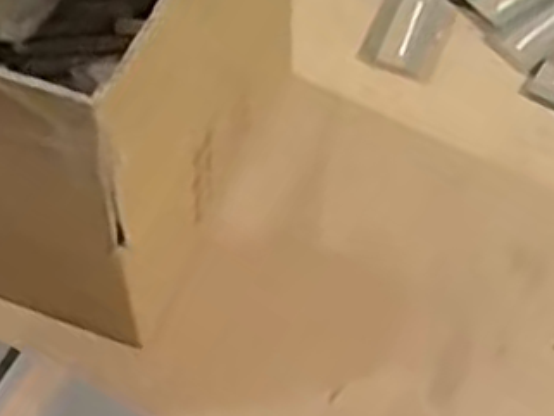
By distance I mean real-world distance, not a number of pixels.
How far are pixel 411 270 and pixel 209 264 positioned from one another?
0.439 ft

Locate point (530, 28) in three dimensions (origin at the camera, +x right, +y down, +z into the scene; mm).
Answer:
(194, -137, 825)

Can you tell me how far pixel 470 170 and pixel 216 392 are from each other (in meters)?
0.241

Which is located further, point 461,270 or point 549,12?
point 549,12

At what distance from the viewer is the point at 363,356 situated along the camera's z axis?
2.235 feet

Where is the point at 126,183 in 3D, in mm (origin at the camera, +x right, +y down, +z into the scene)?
(-74, -12, 538)

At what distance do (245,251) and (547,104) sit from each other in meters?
0.254

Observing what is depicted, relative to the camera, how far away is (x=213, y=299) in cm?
69.4

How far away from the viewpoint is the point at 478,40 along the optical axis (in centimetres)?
82.3

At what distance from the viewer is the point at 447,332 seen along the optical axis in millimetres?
690

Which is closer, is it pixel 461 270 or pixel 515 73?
pixel 461 270

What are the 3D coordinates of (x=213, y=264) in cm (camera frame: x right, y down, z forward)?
(-4.1, 3.7, 70.4)

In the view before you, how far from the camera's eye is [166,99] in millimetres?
539

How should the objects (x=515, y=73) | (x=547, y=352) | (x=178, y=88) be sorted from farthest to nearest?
(x=515, y=73)
(x=547, y=352)
(x=178, y=88)

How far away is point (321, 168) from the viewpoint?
75.2 centimetres

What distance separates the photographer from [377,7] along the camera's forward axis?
0.836 m

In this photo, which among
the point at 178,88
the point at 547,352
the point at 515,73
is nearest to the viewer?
the point at 178,88

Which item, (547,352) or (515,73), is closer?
(547,352)

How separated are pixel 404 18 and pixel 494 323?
265mm

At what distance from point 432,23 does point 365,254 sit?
21.3 cm

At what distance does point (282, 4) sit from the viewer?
0.724m

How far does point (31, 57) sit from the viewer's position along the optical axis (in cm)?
70.7

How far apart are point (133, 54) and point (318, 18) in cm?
35.0
